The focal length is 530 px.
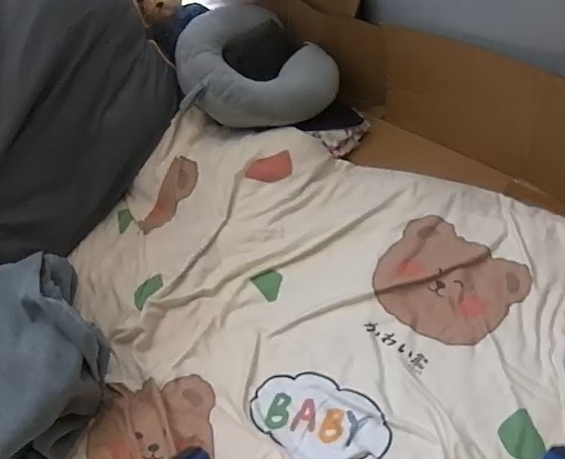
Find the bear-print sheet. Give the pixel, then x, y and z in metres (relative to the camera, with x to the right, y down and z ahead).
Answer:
[402, 340], at (0.152, 0.141, 0.639)

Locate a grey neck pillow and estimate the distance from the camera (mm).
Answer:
[254, 72], 909 mm

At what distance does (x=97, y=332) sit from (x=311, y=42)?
25.53 inches

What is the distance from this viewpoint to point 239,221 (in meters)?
0.82

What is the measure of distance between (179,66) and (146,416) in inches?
23.03

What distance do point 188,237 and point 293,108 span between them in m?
0.28

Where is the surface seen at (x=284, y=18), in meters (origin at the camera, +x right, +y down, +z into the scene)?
(-0.009, -0.415, 0.967)

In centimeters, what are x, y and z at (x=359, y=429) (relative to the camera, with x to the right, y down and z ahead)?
(8.5, 23.0, 56.5)

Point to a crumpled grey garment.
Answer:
[7,354]

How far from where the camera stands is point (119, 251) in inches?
32.88

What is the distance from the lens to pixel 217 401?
0.62 metres

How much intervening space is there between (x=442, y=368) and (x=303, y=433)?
7.45 inches

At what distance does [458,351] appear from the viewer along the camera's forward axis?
615 millimetres

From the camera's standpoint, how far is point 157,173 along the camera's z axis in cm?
89.5

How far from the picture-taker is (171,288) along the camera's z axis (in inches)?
29.29

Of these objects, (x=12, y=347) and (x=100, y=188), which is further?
(x=100, y=188)

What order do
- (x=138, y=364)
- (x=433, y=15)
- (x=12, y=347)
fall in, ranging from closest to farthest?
(x=12, y=347) → (x=138, y=364) → (x=433, y=15)

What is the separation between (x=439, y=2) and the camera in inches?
31.54

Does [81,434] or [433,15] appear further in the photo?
[433,15]

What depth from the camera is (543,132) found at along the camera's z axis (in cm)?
76.3
